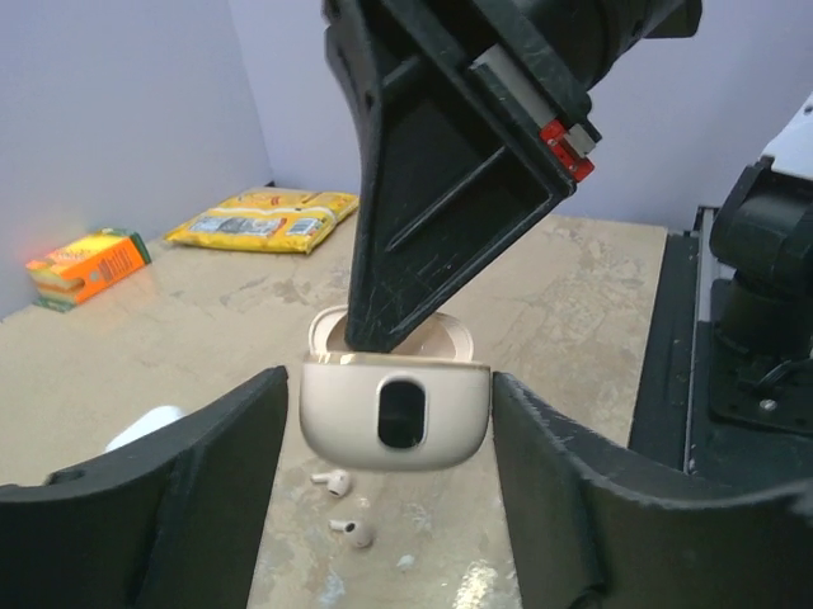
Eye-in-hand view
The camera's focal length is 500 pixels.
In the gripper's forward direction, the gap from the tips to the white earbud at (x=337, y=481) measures 6 centimetres.
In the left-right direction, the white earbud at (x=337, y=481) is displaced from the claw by 4 centimetres to the left.
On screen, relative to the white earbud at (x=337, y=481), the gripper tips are higher.
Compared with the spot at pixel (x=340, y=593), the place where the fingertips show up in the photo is higher.
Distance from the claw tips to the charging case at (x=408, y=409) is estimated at 2 centimetres.
